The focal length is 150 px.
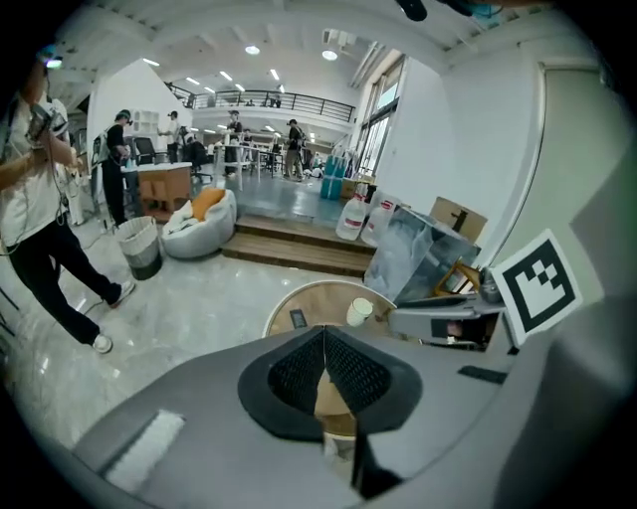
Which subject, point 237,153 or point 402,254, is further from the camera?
point 237,153

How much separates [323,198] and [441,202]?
7.076ft

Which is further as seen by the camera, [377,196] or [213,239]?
[377,196]

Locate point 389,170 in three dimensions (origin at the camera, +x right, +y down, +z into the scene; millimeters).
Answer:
(1134, -1354, 2192)

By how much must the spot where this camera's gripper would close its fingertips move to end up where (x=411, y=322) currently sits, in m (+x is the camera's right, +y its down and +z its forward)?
(0.088, 0.022, 0.027)

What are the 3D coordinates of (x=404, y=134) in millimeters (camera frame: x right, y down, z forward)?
(1268, -1789, 1770)

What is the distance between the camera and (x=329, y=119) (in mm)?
5119

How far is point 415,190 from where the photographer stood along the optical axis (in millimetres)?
1561

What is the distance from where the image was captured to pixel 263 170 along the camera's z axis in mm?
4731

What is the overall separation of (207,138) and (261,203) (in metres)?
8.80

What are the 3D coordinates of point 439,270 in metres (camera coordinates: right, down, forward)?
(0.740, 0.119, 0.798)

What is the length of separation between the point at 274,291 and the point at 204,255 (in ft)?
2.59

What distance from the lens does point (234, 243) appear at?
1.35 m

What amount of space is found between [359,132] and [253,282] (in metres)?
6.20

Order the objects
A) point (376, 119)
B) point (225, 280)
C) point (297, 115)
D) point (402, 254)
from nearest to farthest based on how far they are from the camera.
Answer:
point (402, 254), point (225, 280), point (376, 119), point (297, 115)

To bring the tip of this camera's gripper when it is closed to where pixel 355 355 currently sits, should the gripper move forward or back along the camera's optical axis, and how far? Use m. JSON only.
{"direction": "back", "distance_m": 0.036}

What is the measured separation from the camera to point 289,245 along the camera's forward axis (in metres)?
1.55

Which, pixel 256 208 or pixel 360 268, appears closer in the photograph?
pixel 360 268

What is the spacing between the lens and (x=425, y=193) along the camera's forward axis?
4.574 ft

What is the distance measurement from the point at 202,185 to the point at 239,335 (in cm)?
291.7

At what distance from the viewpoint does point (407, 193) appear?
5.618 feet

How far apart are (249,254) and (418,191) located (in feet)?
6.38

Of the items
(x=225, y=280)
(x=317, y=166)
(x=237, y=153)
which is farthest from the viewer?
(x=317, y=166)

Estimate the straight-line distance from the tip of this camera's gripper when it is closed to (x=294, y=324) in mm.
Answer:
418

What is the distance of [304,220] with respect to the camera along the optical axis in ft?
6.08

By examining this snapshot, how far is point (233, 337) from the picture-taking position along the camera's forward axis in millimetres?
746

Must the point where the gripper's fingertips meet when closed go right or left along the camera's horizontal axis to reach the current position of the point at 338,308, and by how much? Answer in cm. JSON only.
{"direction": "right", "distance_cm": 6.5}
